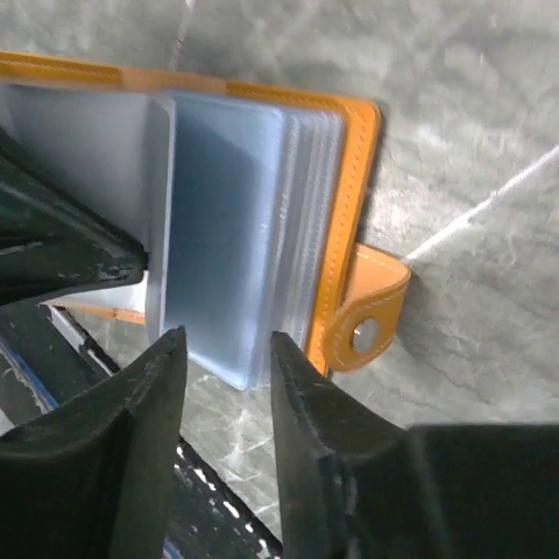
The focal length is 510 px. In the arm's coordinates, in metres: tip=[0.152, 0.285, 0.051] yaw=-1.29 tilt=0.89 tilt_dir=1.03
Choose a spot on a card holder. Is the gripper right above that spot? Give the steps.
Card holder: pixel (361, 280)
Spot straight below the gripper: (262, 324)
Gap right in the image ≈ 0.023 m
Gap up in the image ≈ 0.014 m
Image right, in the arm's axes = (cos(yaw), sin(yaw)) = (cos(-1.29), sin(-1.29)) = (0.277, -0.961)
Image up, in the arm's axes = (-sin(yaw), cos(yaw)) = (0.961, 0.277)
Move = gap right × image right + gap up × image up = 0.023 × (0.277, -0.961) + 0.014 × (0.961, 0.277) = (0.020, -0.018) m
New position = tip + move = (0.152, 0.285) + (0.020, -0.018) = (0.172, 0.267) m
Distance to move = √(0.020² + (-0.018)²) = 0.027 m
Lined up (within 0.02 m)? 0.027 ≥ 0.02, so no
